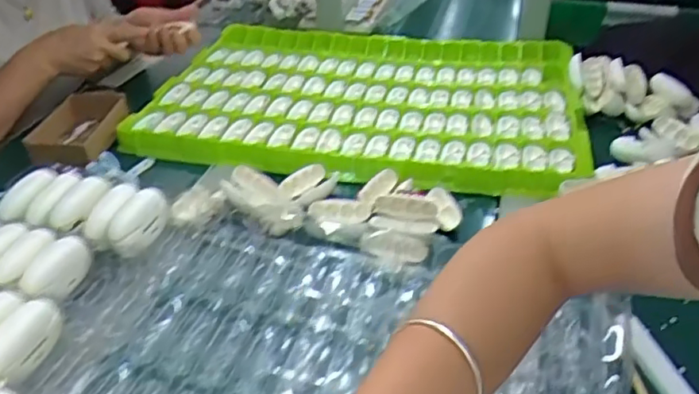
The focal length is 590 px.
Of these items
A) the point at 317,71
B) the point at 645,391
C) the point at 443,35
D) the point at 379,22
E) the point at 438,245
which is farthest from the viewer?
the point at 443,35

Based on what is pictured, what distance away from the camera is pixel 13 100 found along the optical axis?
0.795m

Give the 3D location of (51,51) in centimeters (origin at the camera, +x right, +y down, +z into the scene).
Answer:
(-41.2, -20.1, 81.3)

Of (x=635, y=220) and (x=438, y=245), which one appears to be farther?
(x=438, y=245)

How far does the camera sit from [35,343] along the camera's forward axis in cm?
44.4

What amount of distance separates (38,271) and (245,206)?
0.695ft

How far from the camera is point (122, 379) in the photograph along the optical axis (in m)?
0.454

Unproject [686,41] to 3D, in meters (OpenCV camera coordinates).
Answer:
(0.486, -0.224, 0.849)

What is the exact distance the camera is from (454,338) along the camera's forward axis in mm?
300

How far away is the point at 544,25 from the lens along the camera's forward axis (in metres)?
1.017

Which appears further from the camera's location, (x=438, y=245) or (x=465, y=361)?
(x=438, y=245)

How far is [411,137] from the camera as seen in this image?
2.511 ft

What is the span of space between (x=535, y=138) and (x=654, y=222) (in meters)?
0.464

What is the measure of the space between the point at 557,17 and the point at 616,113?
0.284 m

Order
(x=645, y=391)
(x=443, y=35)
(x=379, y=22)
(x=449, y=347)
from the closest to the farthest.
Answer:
(x=449, y=347)
(x=645, y=391)
(x=379, y=22)
(x=443, y=35)

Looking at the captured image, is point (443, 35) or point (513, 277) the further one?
point (443, 35)

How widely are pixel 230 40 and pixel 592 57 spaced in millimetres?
604

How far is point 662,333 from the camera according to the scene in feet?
1.606

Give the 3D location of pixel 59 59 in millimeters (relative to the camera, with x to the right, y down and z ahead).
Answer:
(-399, -189, 812)

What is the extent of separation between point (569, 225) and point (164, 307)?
345 mm

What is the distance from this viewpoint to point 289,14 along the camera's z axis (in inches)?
48.20

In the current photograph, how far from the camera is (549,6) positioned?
998 millimetres

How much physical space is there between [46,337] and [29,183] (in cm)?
22.1
